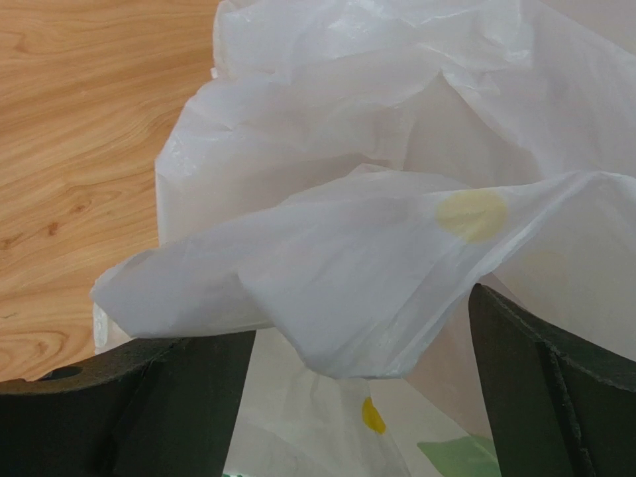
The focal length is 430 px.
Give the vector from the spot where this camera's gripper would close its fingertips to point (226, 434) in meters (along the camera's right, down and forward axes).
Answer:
(-0.041, 0.033, -0.029)

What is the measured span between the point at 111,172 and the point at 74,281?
0.072 metres

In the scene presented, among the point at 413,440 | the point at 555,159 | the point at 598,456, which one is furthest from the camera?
the point at 413,440

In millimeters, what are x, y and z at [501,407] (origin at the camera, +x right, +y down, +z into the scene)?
(49, 45, 109)

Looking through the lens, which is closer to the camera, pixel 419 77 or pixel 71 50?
pixel 419 77

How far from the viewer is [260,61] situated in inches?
8.71

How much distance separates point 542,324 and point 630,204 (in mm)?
140

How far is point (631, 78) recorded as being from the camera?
18.7cm

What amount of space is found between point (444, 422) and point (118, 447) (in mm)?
206

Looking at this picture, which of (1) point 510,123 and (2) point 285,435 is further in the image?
(2) point 285,435

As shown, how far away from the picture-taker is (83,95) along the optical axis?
0.250 meters

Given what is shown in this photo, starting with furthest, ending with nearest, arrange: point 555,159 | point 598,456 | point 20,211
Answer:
point 20,211, point 555,159, point 598,456

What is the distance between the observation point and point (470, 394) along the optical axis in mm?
225

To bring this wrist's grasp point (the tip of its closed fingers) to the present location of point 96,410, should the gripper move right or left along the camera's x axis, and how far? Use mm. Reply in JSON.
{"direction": "left", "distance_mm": 47}

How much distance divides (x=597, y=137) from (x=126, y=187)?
0.252 metres

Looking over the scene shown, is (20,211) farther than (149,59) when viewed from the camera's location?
Yes

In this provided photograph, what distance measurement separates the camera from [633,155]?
19.6 cm

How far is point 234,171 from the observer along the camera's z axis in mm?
224

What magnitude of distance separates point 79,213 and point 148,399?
0.219m

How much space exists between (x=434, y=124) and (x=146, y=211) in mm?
167

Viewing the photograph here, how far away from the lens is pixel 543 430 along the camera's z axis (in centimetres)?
8.2

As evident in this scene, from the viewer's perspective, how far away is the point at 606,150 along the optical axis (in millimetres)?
198

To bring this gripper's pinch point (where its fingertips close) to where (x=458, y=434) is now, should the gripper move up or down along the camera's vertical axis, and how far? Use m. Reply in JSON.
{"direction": "down", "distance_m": 0.089}

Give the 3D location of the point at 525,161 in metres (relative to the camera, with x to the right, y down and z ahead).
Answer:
(0.104, -0.038, 0.206)

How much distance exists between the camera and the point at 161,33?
0.770 feet

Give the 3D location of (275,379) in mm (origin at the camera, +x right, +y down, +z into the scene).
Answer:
(-24, 82, 254)

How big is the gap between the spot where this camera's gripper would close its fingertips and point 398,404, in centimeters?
12.2
